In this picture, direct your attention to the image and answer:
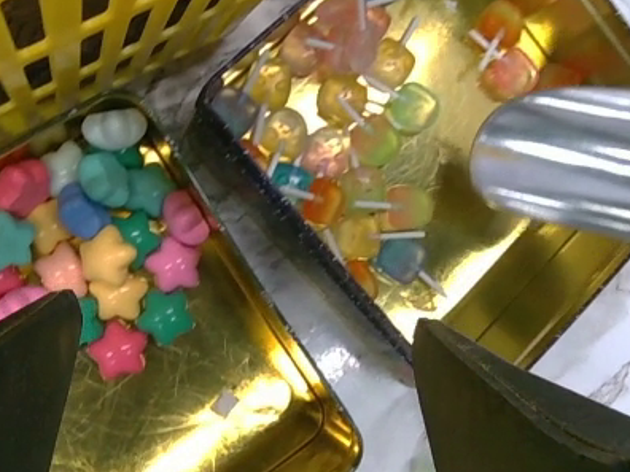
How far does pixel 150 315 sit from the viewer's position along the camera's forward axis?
9.97 inches

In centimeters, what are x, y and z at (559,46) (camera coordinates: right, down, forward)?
(11.9, -9.2, 31.7)

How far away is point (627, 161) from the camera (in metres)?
0.228

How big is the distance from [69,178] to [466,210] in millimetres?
185

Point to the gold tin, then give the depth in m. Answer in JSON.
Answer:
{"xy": [212, 456], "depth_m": 0.268}

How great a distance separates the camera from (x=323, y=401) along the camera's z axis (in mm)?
262

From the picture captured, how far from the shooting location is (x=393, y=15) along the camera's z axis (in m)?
0.302

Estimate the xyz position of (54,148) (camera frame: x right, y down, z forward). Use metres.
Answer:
(-0.105, -0.035, 0.244)

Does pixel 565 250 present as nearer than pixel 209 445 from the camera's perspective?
No

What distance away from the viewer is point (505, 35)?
31.1 centimetres

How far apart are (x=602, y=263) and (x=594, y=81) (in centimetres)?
9.3

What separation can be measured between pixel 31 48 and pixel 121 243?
0.345 feet

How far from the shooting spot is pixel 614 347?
340 mm

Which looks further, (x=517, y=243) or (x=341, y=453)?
(x=517, y=243)

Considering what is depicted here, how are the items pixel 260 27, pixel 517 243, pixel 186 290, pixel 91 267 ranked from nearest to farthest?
pixel 91 267 < pixel 186 290 < pixel 260 27 < pixel 517 243

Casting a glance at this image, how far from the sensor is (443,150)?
30.7 centimetres

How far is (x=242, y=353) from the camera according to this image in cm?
27.4

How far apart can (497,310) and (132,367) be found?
0.575 feet
